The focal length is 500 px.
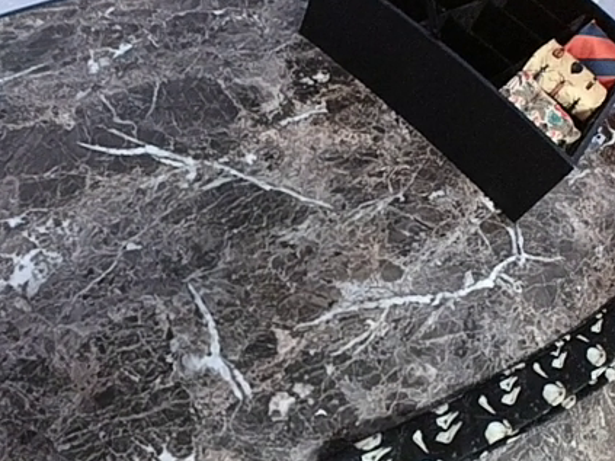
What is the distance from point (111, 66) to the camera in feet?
1.12

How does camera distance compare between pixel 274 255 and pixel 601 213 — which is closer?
pixel 274 255

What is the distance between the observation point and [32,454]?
203mm

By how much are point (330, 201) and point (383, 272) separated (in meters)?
0.06

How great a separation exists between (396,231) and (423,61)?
129 millimetres

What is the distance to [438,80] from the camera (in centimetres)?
34.9

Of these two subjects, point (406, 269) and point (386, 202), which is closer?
point (406, 269)

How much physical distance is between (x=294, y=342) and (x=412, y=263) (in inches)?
3.89

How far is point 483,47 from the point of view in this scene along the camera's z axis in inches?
15.40

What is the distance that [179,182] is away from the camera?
12.03 inches

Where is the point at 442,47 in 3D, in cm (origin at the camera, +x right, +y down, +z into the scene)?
(9.6, -13.0, 33.1)

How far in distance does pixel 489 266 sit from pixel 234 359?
19.1cm

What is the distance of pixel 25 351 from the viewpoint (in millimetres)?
228

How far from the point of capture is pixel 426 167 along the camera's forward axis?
0.37 meters

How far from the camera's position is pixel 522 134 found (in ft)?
1.06

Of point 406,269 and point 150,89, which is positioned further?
point 150,89

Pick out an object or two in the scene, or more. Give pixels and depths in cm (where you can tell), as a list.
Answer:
- red coiled tie (601,54)
- black compartment case (431,85): 35.5 cm

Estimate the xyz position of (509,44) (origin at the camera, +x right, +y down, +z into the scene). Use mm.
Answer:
(201, -187, 447)
